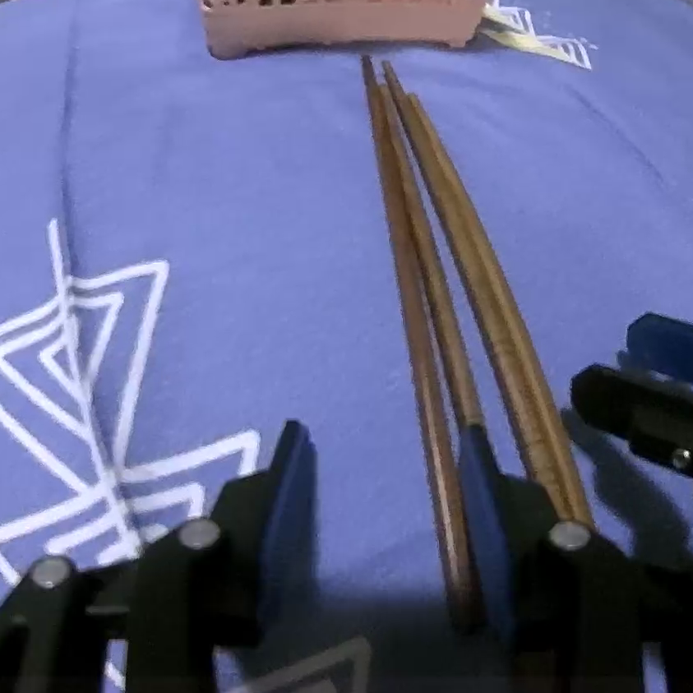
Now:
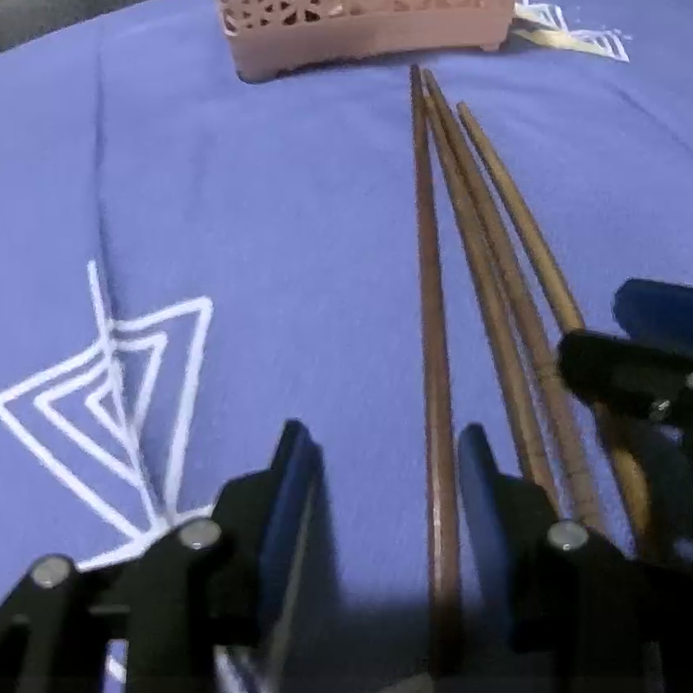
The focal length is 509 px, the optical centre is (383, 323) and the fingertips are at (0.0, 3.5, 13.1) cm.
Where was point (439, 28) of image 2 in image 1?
[409, 21]
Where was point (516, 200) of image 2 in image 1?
[463, 193]
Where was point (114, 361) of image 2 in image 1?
[70, 317]
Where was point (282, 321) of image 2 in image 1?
[240, 292]
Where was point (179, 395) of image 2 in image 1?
[132, 354]
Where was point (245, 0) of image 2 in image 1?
out of view
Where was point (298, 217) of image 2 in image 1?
[260, 193]
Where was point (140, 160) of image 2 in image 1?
[108, 127]
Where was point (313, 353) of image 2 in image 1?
[267, 324]
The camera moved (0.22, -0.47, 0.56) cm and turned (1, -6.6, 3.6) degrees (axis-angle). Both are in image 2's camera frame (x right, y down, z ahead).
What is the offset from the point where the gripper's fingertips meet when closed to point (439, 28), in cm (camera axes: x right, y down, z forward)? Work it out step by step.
Match in image 1: (409, 21)
Lens distortion: too large to triangulate
Estimated depth ≈ 22.9 cm
Right of the camera ≈ 2.9 cm
Down from the camera ≈ -15.2 cm
Offset = (right, down, depth) − fingertips = (2.9, -15.2, 22.9) − (0.0, 3.5, 13.1) = (2.9, -18.7, 9.8) cm
Between the fingers? no
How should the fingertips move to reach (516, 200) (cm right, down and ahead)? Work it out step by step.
Match in image 1: (463, 193)
Lens distortion: small
Without the rotation = (463, 193) rotated by (-1, 6.6, -3.6) degrees = (516, 193)
Parallax in y = 193 − 200 = -7 px, too small to triangulate
Estimated depth ≈ 17.5 cm
Right of the camera ≈ 4.8 cm
Down from the camera ≈ -4.4 cm
Offset = (right, down, depth) − fingertips = (4.8, -4.4, 17.5) − (0.0, 3.5, 13.1) = (4.8, -7.9, 4.4) cm
Between the fingers? no
